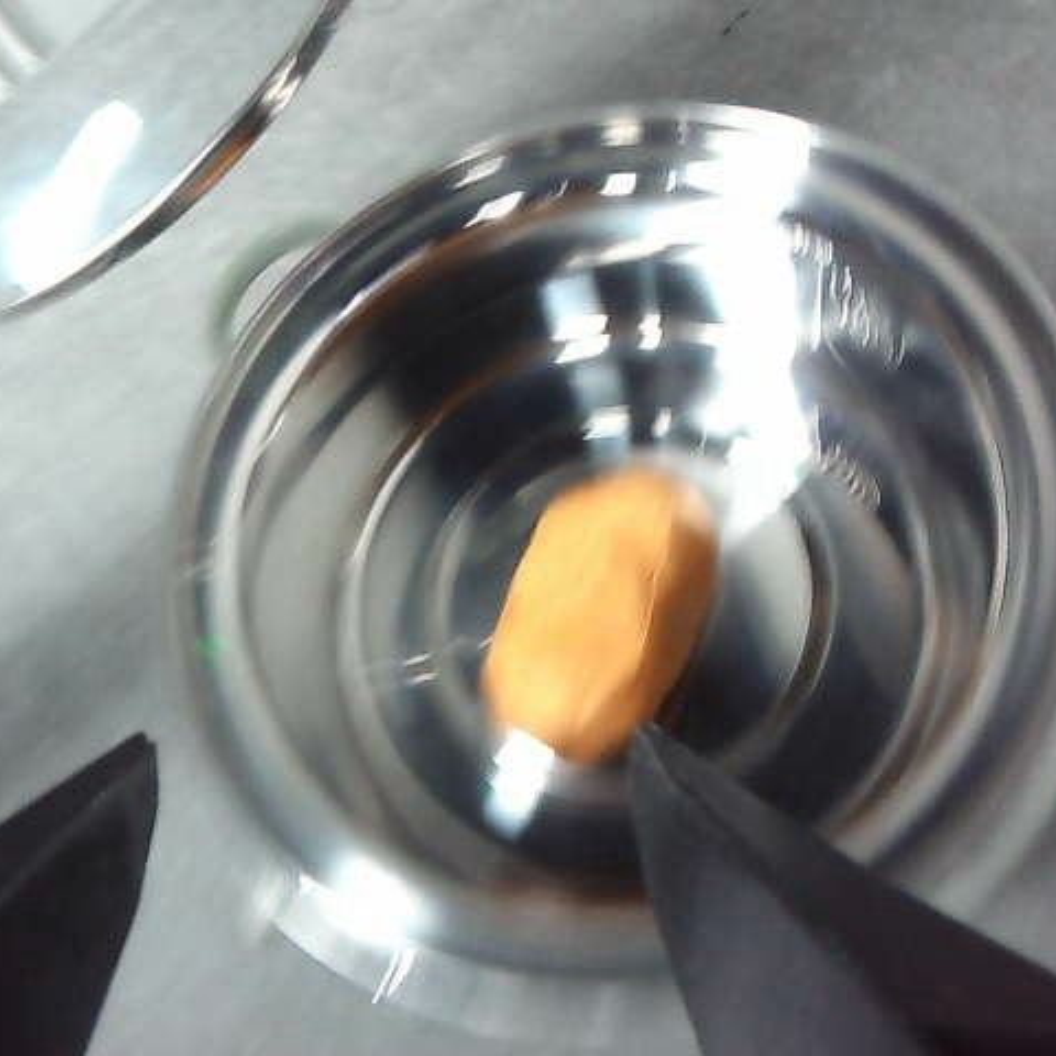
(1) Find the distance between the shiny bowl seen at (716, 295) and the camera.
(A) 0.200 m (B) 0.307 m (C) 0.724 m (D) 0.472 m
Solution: (B) 0.307 m
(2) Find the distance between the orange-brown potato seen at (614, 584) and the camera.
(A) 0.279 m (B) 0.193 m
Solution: (A) 0.279 m
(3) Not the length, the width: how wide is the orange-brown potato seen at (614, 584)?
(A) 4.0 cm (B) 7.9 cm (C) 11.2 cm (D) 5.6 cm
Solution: (D) 5.6 cm
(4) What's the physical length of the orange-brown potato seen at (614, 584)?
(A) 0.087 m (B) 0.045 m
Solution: (A) 0.087 m
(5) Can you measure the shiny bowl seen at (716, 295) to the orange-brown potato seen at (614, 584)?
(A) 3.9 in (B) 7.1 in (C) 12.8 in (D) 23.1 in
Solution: (A) 3.9 in
